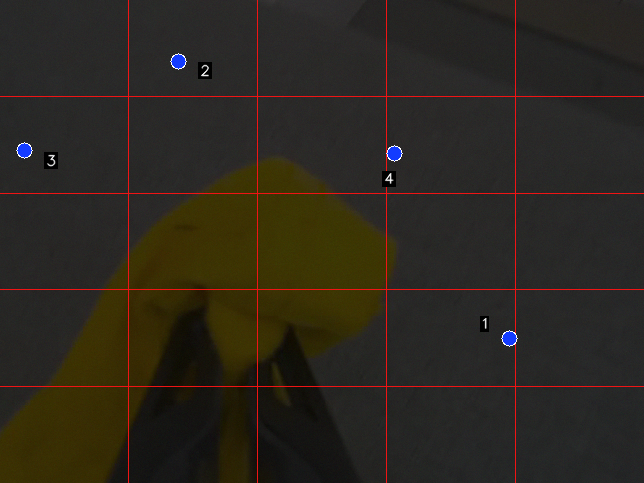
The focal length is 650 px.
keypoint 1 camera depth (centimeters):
20
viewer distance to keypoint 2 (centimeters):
26
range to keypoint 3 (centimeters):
23
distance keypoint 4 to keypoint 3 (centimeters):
14
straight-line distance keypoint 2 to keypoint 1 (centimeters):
16
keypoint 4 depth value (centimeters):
24
